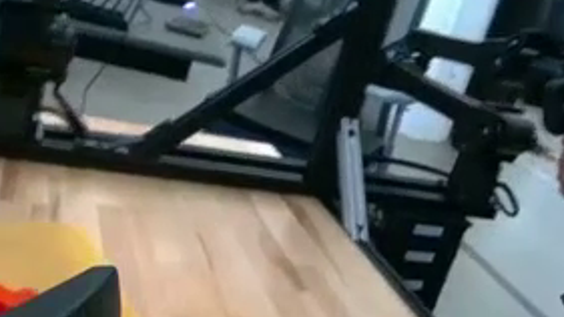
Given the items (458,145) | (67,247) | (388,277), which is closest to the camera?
(67,247)

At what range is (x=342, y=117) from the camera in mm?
784

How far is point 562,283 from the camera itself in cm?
296.8

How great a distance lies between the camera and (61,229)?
0.429 m

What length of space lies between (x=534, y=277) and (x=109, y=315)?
122.81 inches

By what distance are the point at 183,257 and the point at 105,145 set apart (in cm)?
20.5

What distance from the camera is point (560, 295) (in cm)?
283.5

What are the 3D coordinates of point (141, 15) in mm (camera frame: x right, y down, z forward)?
(-284, -290, 1327)

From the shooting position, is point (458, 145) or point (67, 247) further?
point (458, 145)

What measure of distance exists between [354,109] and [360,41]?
8.2 centimetres

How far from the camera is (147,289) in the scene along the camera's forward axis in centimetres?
51.0

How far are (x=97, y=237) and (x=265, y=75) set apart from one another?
28.1cm

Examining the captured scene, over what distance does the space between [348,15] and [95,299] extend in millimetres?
680

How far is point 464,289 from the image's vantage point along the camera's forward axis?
2.639 m

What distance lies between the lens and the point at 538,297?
2.762 metres

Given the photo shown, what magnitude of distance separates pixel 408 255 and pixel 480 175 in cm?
15.1

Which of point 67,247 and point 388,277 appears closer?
point 67,247

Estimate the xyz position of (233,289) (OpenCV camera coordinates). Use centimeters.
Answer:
(-4.1, 11.2, 55.0)

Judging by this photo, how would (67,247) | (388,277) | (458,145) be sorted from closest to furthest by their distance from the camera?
(67,247) → (388,277) → (458,145)

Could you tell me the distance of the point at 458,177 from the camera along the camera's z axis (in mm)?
912

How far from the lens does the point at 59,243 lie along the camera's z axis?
431mm

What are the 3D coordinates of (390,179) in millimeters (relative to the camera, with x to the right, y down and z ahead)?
(150, 30, 901)
